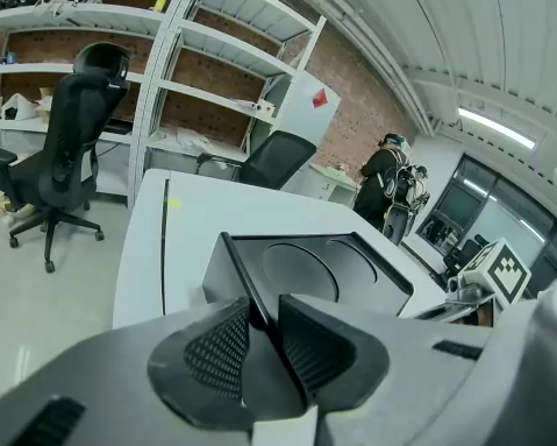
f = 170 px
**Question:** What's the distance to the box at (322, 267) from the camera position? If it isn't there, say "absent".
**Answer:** 7.7 inches.

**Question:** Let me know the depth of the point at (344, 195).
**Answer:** 104.1 inches.

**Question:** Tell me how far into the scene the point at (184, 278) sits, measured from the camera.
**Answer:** 7.5 inches.

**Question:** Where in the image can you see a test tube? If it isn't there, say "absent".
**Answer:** absent

